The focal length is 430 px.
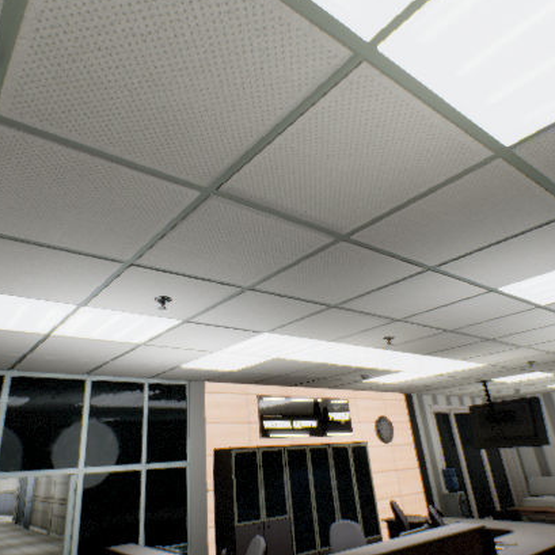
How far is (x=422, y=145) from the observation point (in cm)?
201

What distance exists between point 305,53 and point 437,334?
15.3ft

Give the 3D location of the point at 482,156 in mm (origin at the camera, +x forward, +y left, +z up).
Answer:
(2137, -964, 578)

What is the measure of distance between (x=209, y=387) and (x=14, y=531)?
1463 centimetres

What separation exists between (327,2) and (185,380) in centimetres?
669

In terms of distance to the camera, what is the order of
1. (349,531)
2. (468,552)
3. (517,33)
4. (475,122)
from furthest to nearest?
(349,531) > (468,552) > (475,122) > (517,33)

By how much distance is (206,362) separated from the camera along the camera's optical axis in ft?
19.8

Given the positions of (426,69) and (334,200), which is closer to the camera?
(426,69)

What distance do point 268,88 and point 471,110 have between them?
2.82ft

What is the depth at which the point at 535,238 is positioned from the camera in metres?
3.08

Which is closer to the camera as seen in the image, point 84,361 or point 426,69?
point 426,69

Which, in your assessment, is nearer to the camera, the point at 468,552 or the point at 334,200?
the point at 334,200

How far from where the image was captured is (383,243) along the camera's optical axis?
9.64 feet

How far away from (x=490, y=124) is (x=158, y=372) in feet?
18.5

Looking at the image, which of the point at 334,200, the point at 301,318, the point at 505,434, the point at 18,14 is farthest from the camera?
the point at 505,434

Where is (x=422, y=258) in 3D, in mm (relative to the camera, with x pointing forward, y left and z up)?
(3237, -1034, 142)

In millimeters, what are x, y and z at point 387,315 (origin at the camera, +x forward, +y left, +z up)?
(4549, -1098, -380)

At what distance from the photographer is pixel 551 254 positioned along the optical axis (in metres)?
3.39

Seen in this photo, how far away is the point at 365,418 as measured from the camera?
32.6 ft

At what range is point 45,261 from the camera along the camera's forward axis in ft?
8.88

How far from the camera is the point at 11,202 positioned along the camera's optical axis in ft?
6.81

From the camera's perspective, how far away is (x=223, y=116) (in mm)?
1690

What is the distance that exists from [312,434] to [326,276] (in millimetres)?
6119
